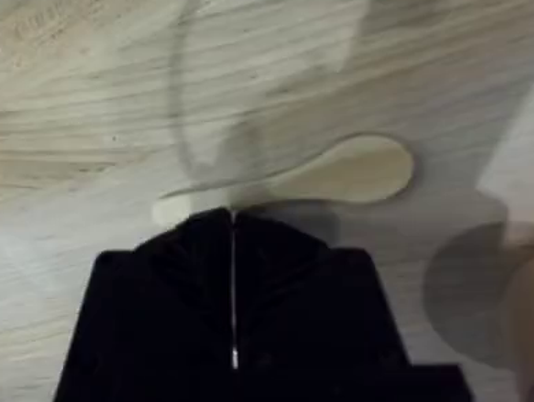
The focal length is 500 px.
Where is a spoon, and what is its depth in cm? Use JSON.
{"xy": [352, 173], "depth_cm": 19.0}
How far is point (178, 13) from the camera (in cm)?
19.8
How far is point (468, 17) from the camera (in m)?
0.16
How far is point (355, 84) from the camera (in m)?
0.18
